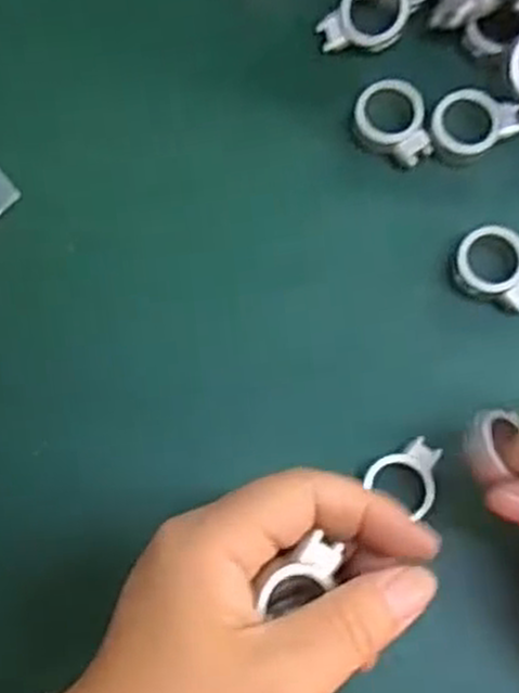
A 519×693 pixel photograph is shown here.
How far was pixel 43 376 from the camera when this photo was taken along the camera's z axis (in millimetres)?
325

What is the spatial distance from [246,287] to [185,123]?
7.1 centimetres

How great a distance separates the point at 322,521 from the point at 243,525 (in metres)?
0.025

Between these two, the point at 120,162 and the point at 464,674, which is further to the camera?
the point at 120,162

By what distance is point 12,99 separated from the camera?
35.2cm

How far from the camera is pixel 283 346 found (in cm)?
34.6

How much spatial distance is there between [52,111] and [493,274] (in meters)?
0.184

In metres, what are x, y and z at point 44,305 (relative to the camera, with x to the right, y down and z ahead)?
(-0.084, -0.016, 0.333)

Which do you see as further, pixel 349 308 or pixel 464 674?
pixel 349 308

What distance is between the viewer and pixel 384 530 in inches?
9.80

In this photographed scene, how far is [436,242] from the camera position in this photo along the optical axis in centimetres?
35.2

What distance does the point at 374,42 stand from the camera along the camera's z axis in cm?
36.6

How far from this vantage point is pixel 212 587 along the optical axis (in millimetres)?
223

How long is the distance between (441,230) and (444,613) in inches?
5.75

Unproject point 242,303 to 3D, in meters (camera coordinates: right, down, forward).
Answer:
(-0.008, -0.016, 0.346)

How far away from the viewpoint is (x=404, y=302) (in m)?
0.349

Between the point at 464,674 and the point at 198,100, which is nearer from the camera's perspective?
the point at 464,674

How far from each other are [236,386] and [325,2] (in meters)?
0.158

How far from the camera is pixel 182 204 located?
0.349m

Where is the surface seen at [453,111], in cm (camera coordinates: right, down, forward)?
(7.2, -8.7, 35.6)

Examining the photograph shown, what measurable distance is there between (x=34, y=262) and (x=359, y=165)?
0.435 ft
